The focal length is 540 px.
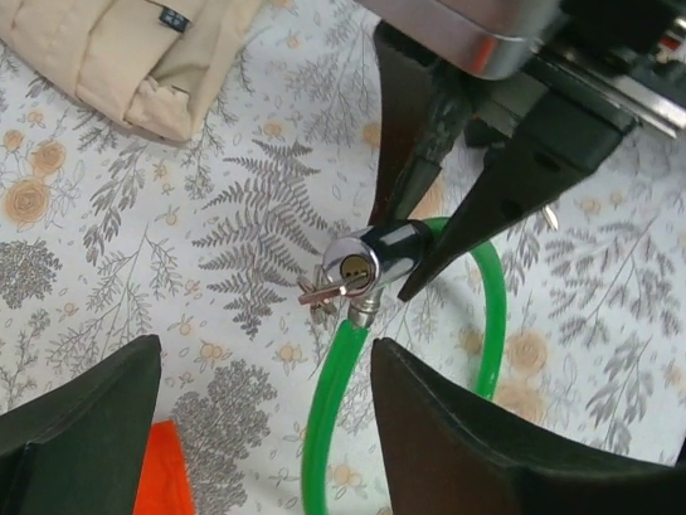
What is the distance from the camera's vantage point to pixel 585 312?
409mm

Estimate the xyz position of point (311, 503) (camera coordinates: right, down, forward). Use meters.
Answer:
(-0.014, 0.109, 0.236)

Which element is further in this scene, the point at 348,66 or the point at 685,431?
the point at 348,66

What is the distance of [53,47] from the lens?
40.2cm

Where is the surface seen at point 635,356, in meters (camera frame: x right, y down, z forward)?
(0.202, 0.070, 0.403)

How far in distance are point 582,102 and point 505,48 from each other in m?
0.051

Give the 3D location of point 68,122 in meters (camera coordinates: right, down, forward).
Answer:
(-0.233, -0.115, 0.436)

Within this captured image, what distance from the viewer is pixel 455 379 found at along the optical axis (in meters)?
0.398

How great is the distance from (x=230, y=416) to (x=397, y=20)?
33.9 centimetres

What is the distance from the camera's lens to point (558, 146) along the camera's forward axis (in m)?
0.141

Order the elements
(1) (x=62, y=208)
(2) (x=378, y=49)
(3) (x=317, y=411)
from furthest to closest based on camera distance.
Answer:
(1) (x=62, y=208) → (3) (x=317, y=411) → (2) (x=378, y=49)

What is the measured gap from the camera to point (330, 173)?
0.429 m

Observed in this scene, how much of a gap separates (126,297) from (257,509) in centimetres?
18.6

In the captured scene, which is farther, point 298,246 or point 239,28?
point 239,28

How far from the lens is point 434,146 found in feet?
0.662

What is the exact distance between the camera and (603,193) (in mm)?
427

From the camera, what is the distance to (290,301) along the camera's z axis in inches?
16.03

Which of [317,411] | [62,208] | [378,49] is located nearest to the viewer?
[378,49]

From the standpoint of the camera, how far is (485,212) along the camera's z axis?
186mm

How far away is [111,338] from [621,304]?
14.84 inches

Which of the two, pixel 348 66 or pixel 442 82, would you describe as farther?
pixel 348 66

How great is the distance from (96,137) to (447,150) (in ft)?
1.075

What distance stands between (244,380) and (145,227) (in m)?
0.146
